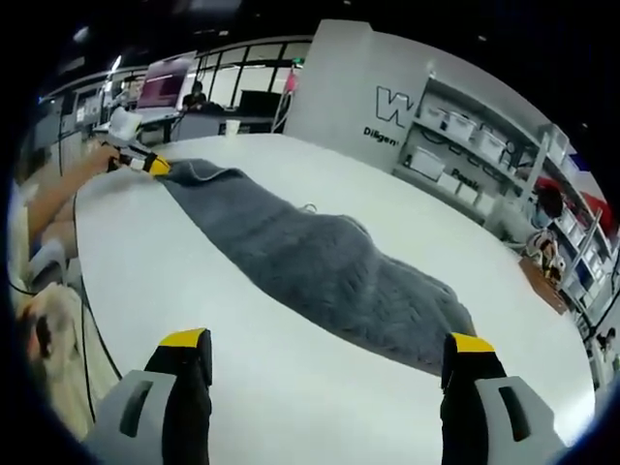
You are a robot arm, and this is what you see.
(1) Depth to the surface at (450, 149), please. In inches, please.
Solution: about 80.7 inches
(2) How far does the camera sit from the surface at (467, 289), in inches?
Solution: about 13.2 inches
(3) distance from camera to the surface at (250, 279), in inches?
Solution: about 8.8 inches
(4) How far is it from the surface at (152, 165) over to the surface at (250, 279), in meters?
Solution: about 0.342 meters
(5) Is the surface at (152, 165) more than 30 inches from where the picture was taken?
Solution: no
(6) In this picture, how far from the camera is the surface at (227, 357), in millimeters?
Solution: about 143 millimeters
